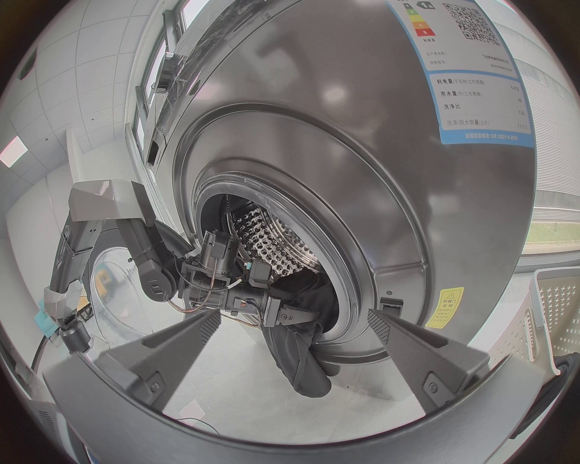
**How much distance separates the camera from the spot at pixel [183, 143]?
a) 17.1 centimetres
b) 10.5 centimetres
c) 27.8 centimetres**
a) 17.1 centimetres

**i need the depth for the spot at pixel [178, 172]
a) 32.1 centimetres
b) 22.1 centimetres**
b) 22.1 centimetres

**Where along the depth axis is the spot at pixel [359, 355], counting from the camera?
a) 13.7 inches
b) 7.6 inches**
b) 7.6 inches

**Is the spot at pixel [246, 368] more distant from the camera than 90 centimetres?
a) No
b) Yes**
a) No

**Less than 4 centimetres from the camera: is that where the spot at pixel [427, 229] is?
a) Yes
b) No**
b) No

